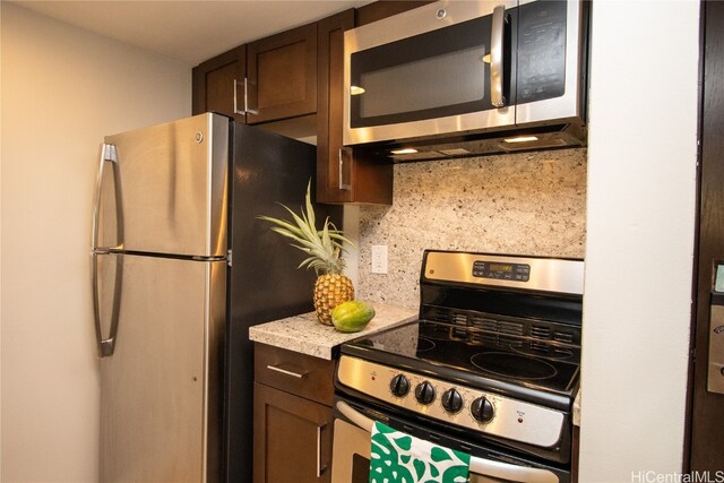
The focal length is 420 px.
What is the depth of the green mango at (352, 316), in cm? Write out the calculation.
Endpoints: (330, 315), (375, 315)
True span ≈ 15.8 cm
Apparent span = 375 - 330 = 45 px
Depth = focal length * true span / apparent span = 420 * 15.8 / 45 = 147.5 cm
